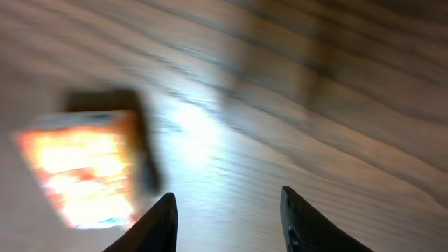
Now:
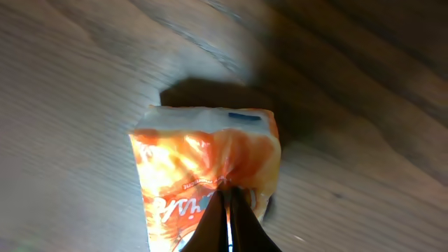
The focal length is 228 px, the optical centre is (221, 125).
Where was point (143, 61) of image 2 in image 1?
[47, 88]
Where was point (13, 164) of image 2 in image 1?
out of view
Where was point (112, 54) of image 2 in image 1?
[26, 86]
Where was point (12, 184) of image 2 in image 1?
out of view
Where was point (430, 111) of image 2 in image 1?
[236, 97]
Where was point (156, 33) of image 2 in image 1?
[48, 69]
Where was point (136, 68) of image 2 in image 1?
[45, 94]
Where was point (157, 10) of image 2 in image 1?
[44, 55]
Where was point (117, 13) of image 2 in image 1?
[20, 59]
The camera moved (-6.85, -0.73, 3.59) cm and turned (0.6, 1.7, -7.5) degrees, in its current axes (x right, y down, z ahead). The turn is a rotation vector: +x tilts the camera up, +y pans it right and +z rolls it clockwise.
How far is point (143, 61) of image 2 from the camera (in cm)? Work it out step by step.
Match in image 1: (47, 88)
Lens distortion: small
Corrected for the turn = (47, 88) rotated by (-0.6, -1.7, 7.5) degrees = (43, 66)
Shift in x = 43 - 143 = -100 px
Pixels from centre = 43 - 221 = -178 px
Depth = (focal length * move right - pixels from centre * move ahead) / shift = (228 * (-6.85) - (-178) * 3.59) / (-100) = (-1561.8 - (-639.02)) / (-100) = -922.78 / (-100) = 9.2 cm
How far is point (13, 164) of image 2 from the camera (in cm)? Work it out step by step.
Match in image 1: out of view, so can't triangulate
Estimated depth ≈ 13.0 cm
